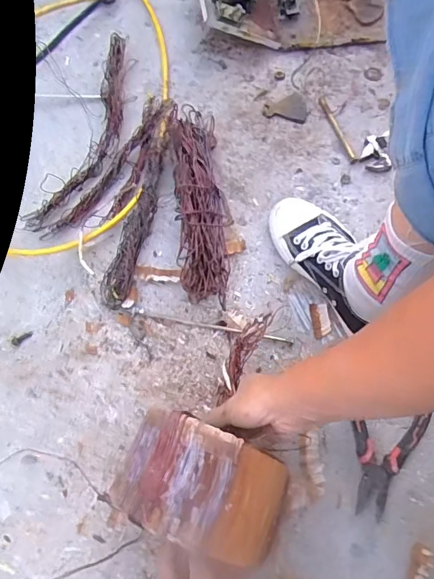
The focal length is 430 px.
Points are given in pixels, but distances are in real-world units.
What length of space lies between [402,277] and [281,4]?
607 millimetres

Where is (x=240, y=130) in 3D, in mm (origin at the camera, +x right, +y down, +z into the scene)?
(40, -264, 722)

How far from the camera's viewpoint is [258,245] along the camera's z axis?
0.641 metres

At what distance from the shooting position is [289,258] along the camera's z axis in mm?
608

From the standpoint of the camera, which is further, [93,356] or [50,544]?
[93,356]

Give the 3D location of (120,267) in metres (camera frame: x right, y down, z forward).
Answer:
(-0.130, -0.029, 0.585)

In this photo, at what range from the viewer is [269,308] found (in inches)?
23.98

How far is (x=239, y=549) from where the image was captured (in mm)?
384

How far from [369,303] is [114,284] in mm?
324

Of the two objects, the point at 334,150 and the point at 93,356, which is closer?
the point at 93,356

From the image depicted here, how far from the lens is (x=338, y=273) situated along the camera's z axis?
1.787 ft

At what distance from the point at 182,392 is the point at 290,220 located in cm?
28.2

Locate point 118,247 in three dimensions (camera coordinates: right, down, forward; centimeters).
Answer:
(-13.6, -5.9, 60.3)

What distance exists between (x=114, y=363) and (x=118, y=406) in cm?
5.5

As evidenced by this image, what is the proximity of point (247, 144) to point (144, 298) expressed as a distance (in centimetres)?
30.9

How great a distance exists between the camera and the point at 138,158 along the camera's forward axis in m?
0.669

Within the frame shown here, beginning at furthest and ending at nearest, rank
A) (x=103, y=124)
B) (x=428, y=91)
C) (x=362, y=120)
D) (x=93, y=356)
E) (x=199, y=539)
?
(x=362, y=120), (x=103, y=124), (x=93, y=356), (x=199, y=539), (x=428, y=91)

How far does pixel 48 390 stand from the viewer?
0.556 metres

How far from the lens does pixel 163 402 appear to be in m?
0.556

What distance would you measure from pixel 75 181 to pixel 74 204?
0.033 metres

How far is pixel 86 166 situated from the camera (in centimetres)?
65.3

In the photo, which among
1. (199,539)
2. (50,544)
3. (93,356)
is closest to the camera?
(199,539)
